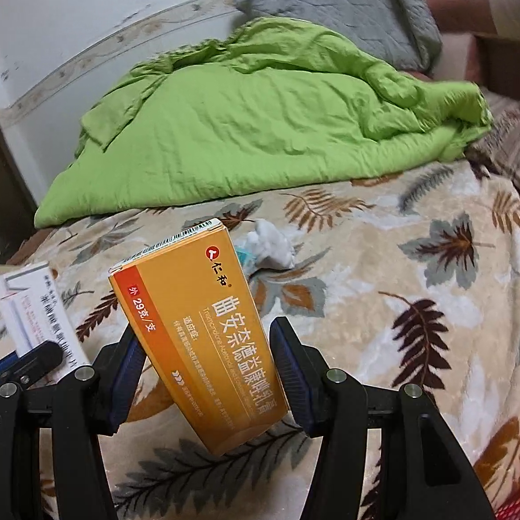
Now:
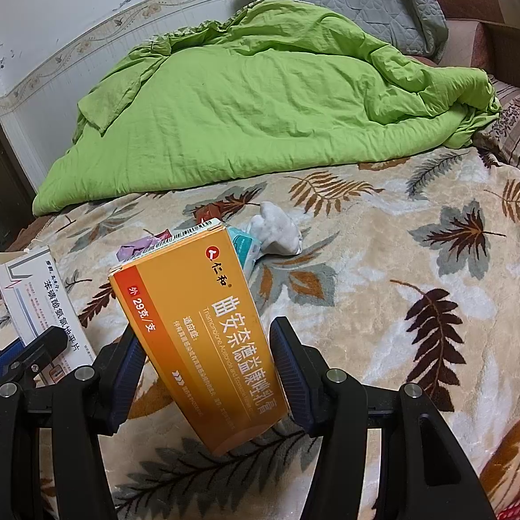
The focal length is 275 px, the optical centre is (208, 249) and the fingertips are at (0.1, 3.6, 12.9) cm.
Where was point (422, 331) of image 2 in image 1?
[408, 339]
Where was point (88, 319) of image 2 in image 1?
[90, 329]
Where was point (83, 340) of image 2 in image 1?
[80, 354]
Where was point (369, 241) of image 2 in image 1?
[359, 255]
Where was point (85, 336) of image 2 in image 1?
[82, 351]
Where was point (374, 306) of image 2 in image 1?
[362, 316]
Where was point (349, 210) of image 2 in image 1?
[341, 225]
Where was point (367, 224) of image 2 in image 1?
[357, 239]
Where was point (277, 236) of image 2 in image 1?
[270, 252]
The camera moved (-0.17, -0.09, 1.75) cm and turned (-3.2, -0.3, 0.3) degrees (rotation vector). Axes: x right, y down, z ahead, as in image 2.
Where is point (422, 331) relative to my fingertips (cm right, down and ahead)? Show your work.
Match in image 1: (408, 339)
Lens distortion: too large to triangulate
Depth by eye ≈ 16.8 cm
Right of the camera ≈ 17.7 cm
Down from the camera ≈ 6.7 cm
Offset = (right, down, depth) - fingertips = (17.7, 6.7, 16.8) - (0.1, 3.6, 12.9) = (17.6, 3.1, 3.9) cm
Between the fingers? no
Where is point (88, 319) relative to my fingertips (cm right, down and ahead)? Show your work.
Match in image 1: (90, 329)
Lens distortion: too large to triangulate
Depth by eye ≈ 31.8 cm
Right of the camera ≈ -15.3 cm
Down from the camera ≈ 8.9 cm
Offset = (right, down, depth) - fingertips = (-15.3, 8.9, 31.8) - (0.1, 3.6, 12.9) = (-15.4, 5.3, 18.9) cm
Between the fingers? no
